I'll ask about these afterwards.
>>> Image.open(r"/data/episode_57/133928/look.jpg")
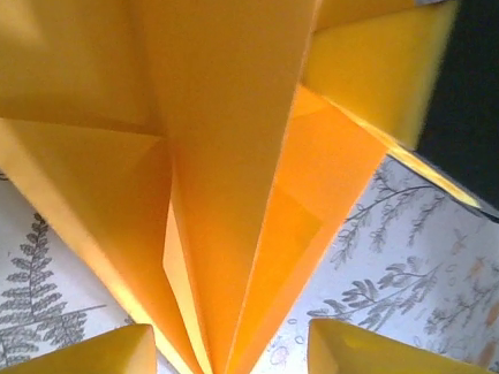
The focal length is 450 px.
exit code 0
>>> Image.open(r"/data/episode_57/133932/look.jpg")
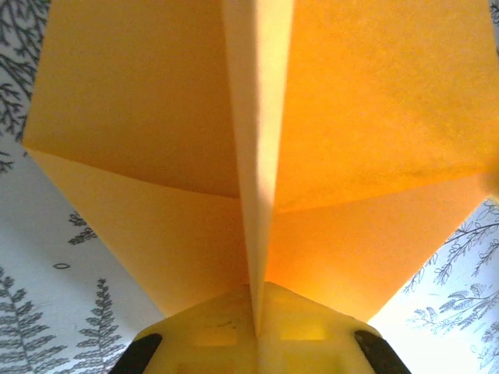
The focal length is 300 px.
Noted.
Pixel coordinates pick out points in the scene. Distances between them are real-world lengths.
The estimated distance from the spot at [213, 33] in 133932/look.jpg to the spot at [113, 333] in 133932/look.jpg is 85 mm.
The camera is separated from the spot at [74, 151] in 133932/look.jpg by 67 mm.
